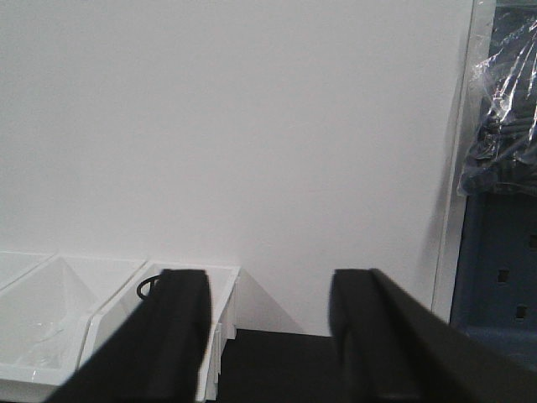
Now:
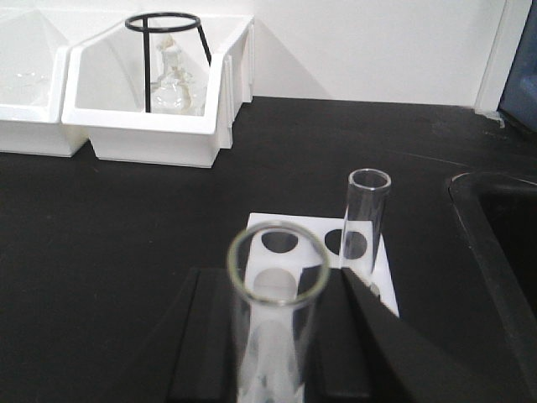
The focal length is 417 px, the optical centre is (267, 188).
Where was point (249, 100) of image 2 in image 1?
[233, 336]
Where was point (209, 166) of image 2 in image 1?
out of view
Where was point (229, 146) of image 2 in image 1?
[214, 398]
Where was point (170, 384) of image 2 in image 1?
on the gripper
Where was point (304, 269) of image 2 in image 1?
out of view
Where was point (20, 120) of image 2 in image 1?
[38, 383]
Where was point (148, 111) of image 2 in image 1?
hidden
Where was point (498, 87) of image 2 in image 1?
hidden
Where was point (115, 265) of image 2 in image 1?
out of view
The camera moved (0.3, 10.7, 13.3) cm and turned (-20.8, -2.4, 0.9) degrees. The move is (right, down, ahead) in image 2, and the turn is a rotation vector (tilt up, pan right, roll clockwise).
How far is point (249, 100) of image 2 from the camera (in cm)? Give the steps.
Match in image 1: (233, 336)
Lens distortion: small
Without the rotation = (233, 336) rotated by (20.8, 2.4, -0.9) degrees = (253, 179)
Parallax in y = 179 - 100 = 79 px
Pixels from centre = 179 - 188 = -9 px
Depth = (focal length * move down - pixels from centre * move ahead) / parallax = (417 * 10.7 - (-9) * 13.3) / 79 = (4461.9 - (-119.7)) / 79 = 4581.6 / 79 = 58.0 cm
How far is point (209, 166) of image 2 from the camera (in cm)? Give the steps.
Match in image 1: out of view, so can't triangulate
Depth ≈ 44.3 cm
